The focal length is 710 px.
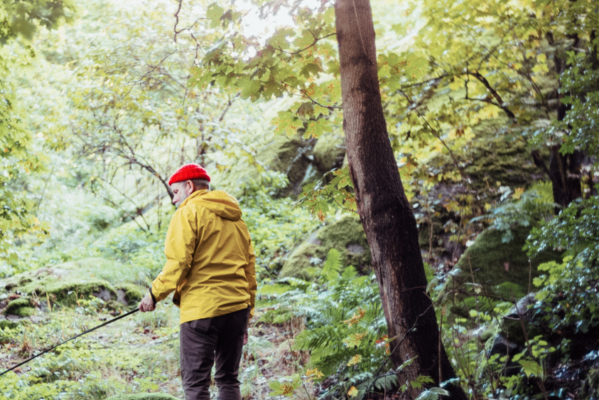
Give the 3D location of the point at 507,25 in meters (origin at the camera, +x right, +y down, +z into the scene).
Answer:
(1.92, -1.64, 7.46)

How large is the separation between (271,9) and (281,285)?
5.87 m

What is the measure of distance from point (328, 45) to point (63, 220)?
547 inches

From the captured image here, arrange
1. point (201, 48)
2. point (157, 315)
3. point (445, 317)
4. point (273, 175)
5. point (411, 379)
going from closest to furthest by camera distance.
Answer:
point (411, 379), point (445, 317), point (201, 48), point (157, 315), point (273, 175)

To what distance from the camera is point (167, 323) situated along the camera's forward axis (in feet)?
37.5

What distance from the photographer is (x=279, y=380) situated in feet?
24.8

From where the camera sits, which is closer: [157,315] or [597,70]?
[597,70]

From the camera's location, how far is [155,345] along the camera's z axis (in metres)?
9.75

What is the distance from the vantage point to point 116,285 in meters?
13.0

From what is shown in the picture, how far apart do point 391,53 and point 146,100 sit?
6338 mm

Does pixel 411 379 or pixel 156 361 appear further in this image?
pixel 156 361

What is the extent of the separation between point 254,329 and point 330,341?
461cm

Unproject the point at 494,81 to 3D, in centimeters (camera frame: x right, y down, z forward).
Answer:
(196, -121, 806)

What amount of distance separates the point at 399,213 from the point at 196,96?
7.81 metres

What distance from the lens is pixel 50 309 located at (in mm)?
11623

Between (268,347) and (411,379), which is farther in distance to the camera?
(268,347)

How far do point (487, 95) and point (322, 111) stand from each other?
305 centimetres

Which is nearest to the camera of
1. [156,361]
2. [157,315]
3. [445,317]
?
[445,317]

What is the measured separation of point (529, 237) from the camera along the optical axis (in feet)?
21.1

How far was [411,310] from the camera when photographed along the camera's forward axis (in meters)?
4.48

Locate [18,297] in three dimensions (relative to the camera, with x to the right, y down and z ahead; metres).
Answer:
(-5.00, 1.72, 11.86)

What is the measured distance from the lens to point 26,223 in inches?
298

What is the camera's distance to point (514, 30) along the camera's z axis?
737 cm
